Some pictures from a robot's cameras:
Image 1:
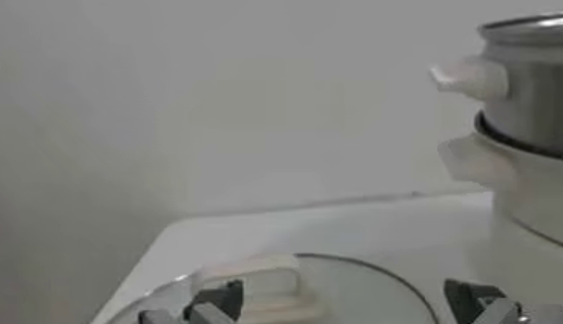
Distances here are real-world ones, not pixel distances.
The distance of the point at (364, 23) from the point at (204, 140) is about 248 millimeters.
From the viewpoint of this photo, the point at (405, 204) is 631 millimeters away.
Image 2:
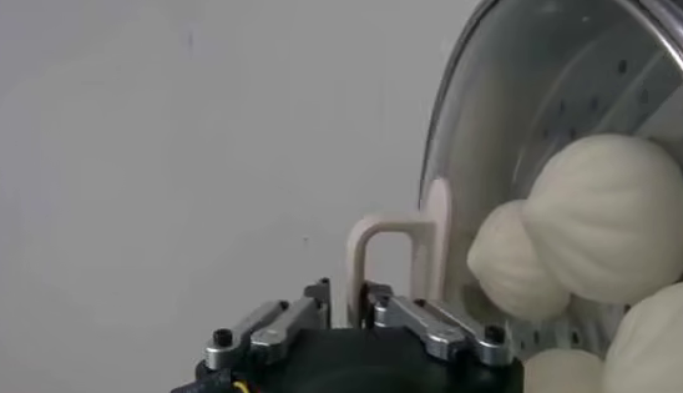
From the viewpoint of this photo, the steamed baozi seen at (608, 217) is 176 millimeters away.
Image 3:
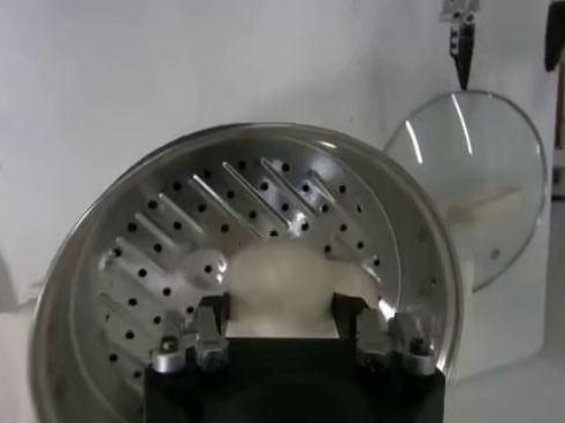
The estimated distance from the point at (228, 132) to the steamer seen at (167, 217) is 97 millimeters.
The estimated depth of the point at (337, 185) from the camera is 320 millimeters.
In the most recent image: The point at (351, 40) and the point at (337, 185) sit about 227 millimeters from each other.
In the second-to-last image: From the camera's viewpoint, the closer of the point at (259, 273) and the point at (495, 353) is the point at (495, 353).
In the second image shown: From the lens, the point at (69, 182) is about 475 millimeters away.
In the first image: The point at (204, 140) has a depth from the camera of 661 millimeters.
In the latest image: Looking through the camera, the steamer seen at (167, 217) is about 283 millimeters away.
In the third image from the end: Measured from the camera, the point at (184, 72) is 638 millimeters away.
